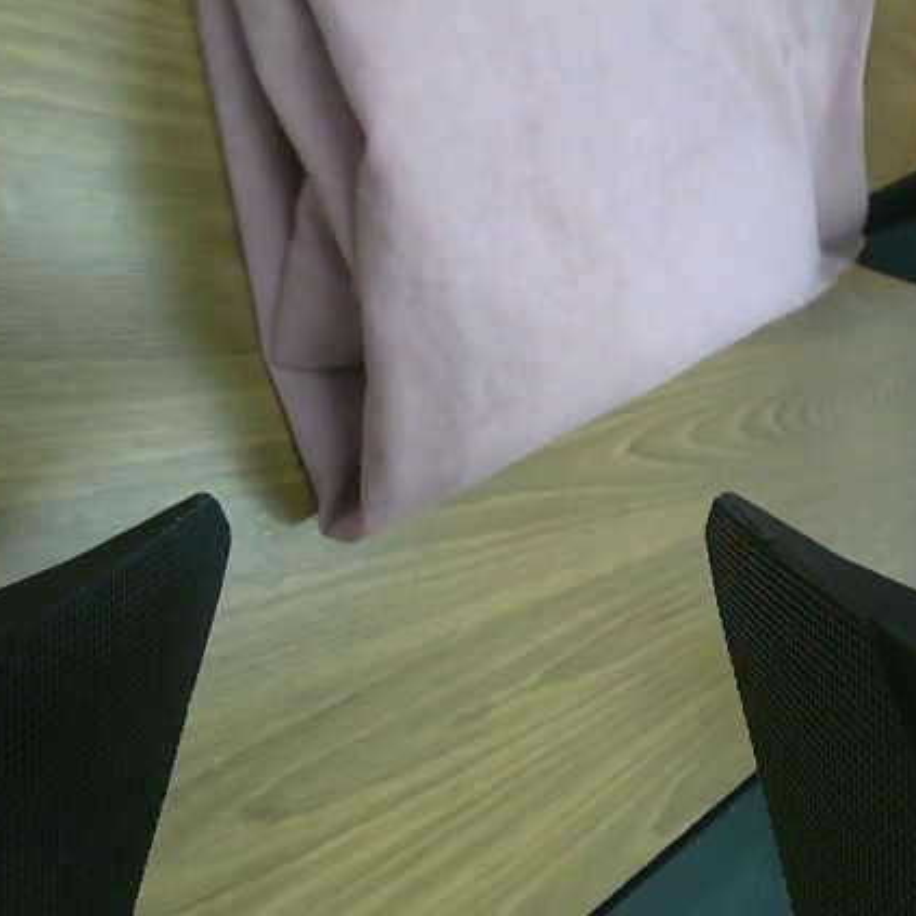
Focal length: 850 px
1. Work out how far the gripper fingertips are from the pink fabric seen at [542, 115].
approx 10.4 cm
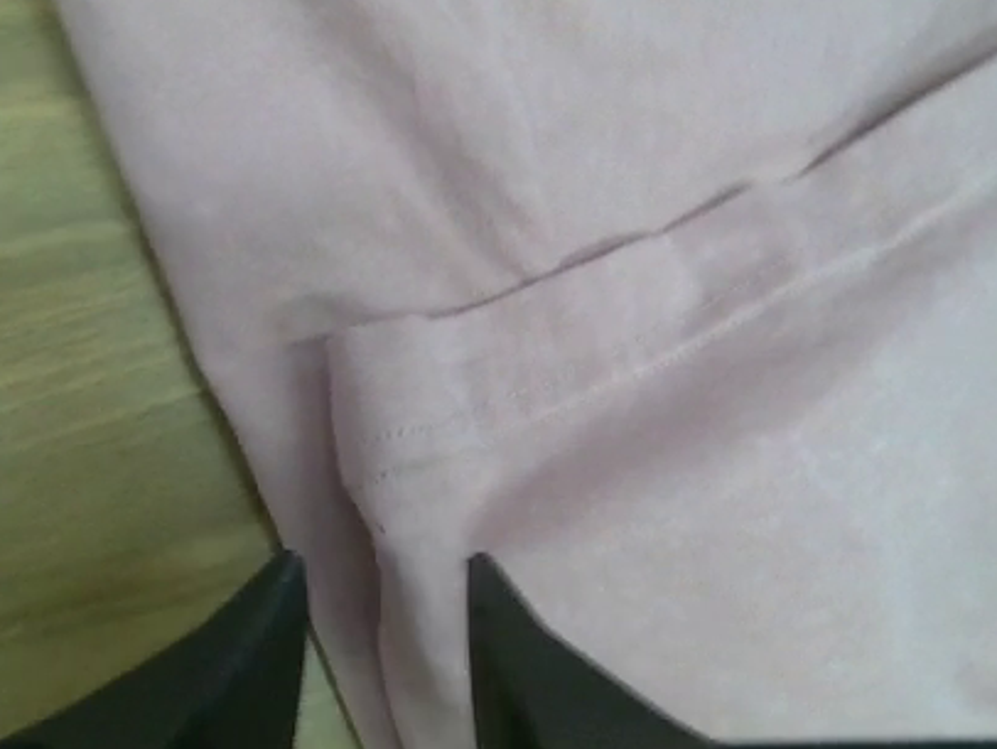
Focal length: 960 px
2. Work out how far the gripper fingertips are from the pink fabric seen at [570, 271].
approx 8.3 cm
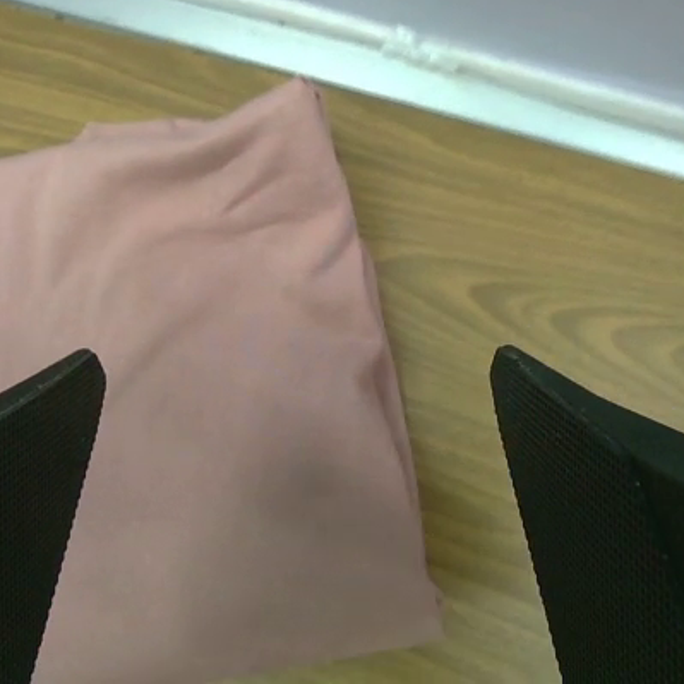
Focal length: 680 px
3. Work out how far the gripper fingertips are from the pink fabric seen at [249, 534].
approx 11.5 cm
